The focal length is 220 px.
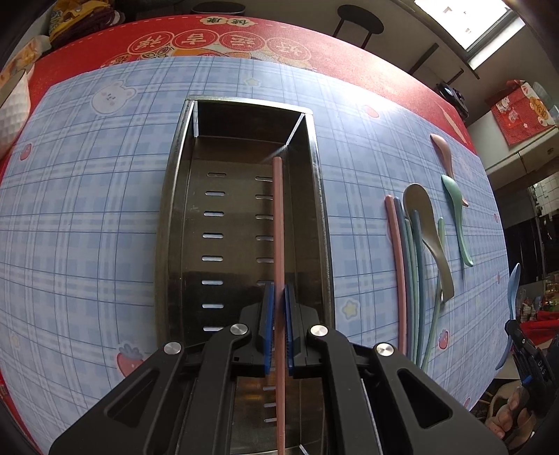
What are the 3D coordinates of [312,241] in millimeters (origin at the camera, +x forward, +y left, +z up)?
(129, -21, -5)

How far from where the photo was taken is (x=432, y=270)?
0.198 meters

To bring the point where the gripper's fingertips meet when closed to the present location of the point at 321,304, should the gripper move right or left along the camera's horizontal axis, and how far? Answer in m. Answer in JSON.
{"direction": "right", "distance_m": 0.025}

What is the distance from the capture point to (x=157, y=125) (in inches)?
5.98

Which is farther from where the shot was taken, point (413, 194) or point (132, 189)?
point (413, 194)

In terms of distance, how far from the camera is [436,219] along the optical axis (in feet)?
0.729

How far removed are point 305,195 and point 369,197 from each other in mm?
90

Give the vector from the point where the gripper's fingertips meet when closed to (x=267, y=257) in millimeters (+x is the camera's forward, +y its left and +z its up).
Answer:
(19, 7, 18)

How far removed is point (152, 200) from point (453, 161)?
471mm

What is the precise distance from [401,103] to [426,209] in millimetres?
232

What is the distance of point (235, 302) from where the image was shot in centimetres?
13.6

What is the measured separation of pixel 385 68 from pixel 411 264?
0.425 metres

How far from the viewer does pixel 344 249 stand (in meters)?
0.170

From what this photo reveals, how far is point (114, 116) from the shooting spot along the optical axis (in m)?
0.142

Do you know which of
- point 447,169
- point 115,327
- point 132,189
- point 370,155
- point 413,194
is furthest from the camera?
point 447,169

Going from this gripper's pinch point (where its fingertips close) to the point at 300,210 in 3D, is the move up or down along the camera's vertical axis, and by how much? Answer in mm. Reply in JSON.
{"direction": "up", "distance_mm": 50}

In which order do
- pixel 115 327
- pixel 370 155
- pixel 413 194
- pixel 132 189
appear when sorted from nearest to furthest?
pixel 115 327, pixel 132 189, pixel 413 194, pixel 370 155

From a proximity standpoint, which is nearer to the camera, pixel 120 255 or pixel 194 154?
pixel 120 255

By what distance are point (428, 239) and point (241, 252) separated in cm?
19.2

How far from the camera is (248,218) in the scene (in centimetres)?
15.3

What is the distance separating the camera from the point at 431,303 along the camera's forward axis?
0.186 m

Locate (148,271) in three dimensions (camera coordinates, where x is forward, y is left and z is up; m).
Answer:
(0.125, 0.087, -0.026)

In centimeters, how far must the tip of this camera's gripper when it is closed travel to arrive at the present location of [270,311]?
3.8

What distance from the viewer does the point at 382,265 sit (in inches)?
6.97

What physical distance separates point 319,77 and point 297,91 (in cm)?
6.1

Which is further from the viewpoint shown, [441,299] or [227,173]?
[441,299]

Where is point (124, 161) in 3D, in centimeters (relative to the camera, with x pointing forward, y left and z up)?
(13.6, 12.6, 5.8)
